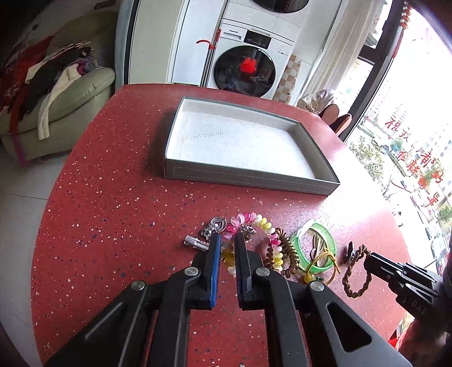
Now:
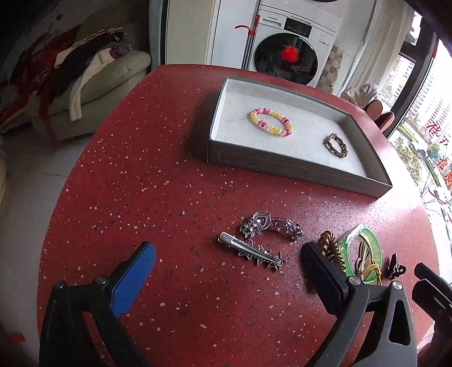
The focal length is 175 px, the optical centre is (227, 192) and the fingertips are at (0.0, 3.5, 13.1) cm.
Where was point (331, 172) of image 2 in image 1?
[280, 178]
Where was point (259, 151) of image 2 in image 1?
[211, 165]
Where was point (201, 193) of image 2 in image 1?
[167, 206]
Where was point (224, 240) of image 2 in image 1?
[189, 243]
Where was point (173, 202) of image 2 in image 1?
[143, 215]
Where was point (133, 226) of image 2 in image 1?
[113, 238]
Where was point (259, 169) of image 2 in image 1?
[214, 181]
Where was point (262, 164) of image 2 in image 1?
[216, 176]
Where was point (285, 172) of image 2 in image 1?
[237, 181]
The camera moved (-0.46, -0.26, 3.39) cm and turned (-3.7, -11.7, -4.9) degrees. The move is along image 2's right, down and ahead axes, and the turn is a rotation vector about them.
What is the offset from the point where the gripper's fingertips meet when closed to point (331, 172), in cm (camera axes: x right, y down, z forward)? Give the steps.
Match in image 1: (280, 178)
Lens distortion: too large to triangulate
Estimated depth ≈ 17.9 cm
Right of the camera ≈ 12.2 cm
Down from the camera ≈ -2.4 cm
From the fingertips = (right, down, depth) − fingertips = (12.2, -2.4, 17.9) − (0.0, 3.5, 13.1) = (12.2, -5.9, 4.8) cm
Is that point where the fingertips would close? no
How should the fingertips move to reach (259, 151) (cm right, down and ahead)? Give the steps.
Match in image 1: (211, 165)
Lens distortion: small
Without the rotation = (211, 165) rotated by (3.7, 11.7, 4.9) degrees = (250, 153)
Disparity in x = 250 − 259 = -9 px, too small to triangulate
Estimated depth ≈ 16.7 cm
Right of the camera ≈ 3.1 cm
Down from the camera ≈ -4.1 cm
From the fingertips = (right, down, depth) − fingertips = (3.1, -4.1, 16.7) − (0.0, 3.5, 13.1) = (3.1, -7.6, 3.6) cm
Is that point where the fingertips would close? no
